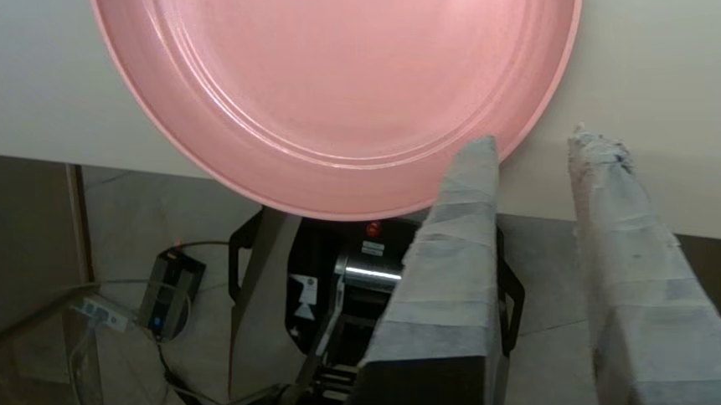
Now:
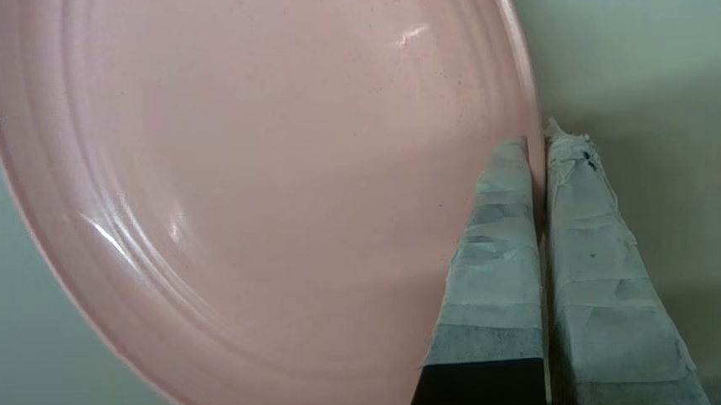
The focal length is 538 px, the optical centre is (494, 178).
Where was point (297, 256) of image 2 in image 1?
[277, 28]
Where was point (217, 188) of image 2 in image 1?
out of view
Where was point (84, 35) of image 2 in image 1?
out of view
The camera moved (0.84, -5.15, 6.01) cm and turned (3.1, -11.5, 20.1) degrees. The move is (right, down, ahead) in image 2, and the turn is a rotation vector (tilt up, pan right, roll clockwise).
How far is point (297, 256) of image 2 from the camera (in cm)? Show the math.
Same point in image 1: (277, 28)
Lens distortion: small
Corrected for the turn = (277, 28) rotated by (-3.1, 11.5, -20.1) degrees = (364, 126)
Parallax in y = 126 - 256 = -130 px
Pixels from centre = 126 - 178 = -52 px
Depth = (focal length · move down - pixels from centre · move ahead) / parallax = (538 · (-5.15) - (-52) · 6.01) / (-130) = (-2770.7 - (-312.52)) / (-130) = -2458.18 / (-130) = 18.9 cm
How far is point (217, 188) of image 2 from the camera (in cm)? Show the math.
Same point in image 1: out of view, so can't triangulate
Depth by eye ≈ 18.7 cm
